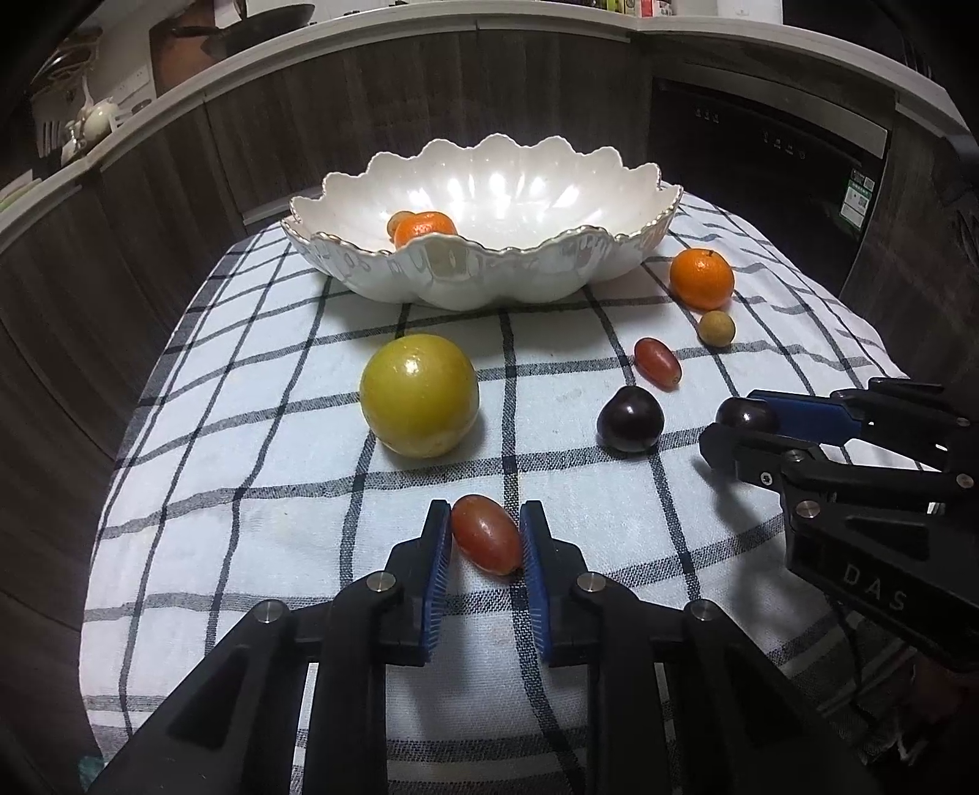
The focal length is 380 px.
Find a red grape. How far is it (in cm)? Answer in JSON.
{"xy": [487, 543], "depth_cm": 11.1}
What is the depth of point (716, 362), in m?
0.182
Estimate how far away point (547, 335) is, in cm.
20.3
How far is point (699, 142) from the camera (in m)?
0.517
